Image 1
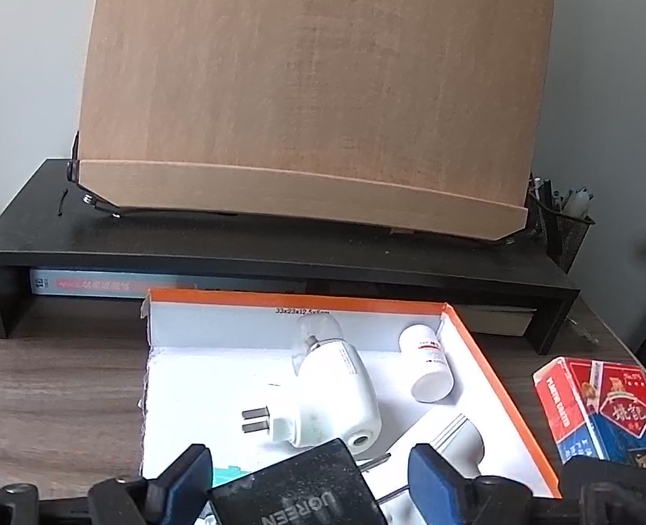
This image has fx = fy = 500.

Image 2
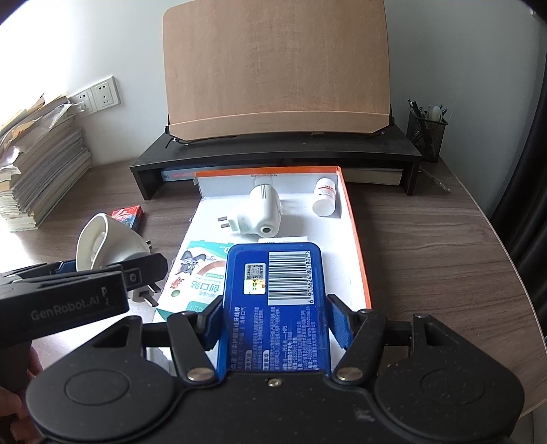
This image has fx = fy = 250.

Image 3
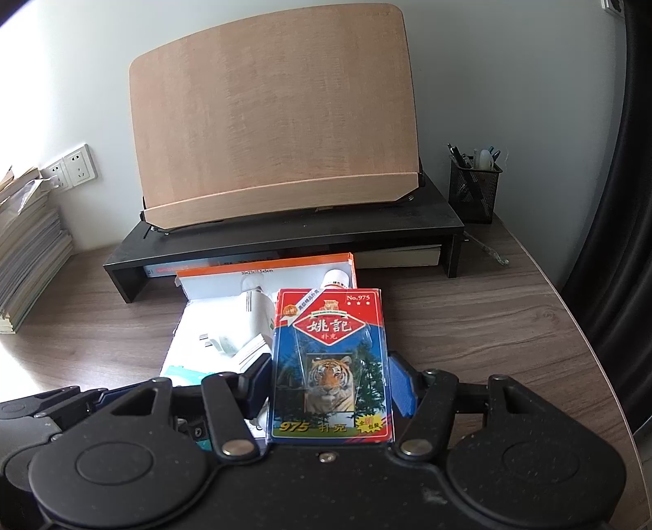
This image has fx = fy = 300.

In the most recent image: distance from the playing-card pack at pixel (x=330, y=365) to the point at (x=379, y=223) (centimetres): 24.3
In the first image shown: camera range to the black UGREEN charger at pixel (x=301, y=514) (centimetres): 11.3
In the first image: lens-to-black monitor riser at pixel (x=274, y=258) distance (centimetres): 34.8
